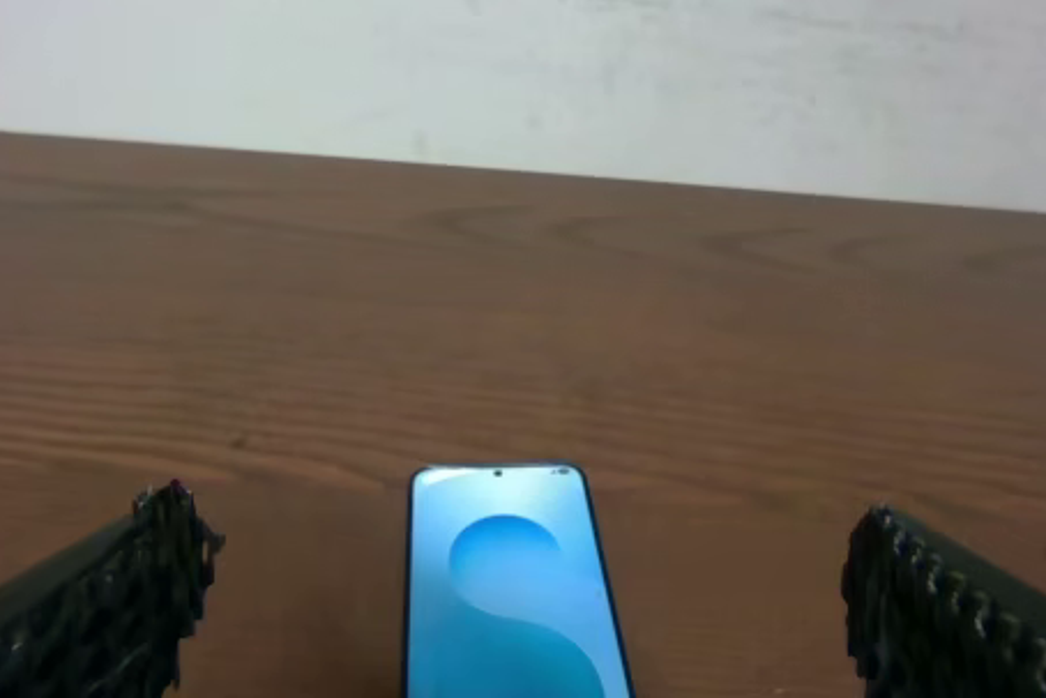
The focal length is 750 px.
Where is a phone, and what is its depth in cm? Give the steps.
Position in the image: (512, 636)
Opposite edges: (408, 580), (607, 580)
Apparent size = 607 - 408 = 199 px
Physical size ~ 7.3 cm
Depth = focal length * physical size / apparent size = 750 * 7.3 / 199 = 27.5 cm
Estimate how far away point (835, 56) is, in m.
0.575
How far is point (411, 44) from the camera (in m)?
0.561
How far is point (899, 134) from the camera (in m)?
0.610
